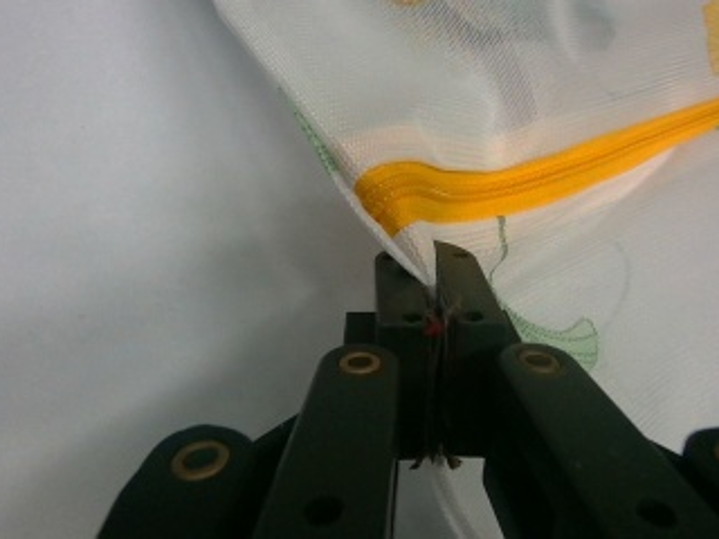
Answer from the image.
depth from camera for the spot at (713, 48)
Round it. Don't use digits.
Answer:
Eight inches
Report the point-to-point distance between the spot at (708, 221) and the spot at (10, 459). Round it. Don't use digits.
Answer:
Nine inches
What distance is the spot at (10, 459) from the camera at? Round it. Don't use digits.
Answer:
Four inches
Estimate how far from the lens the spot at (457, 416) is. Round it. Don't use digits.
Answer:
Three inches
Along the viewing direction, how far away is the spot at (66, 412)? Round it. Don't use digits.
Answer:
Four inches
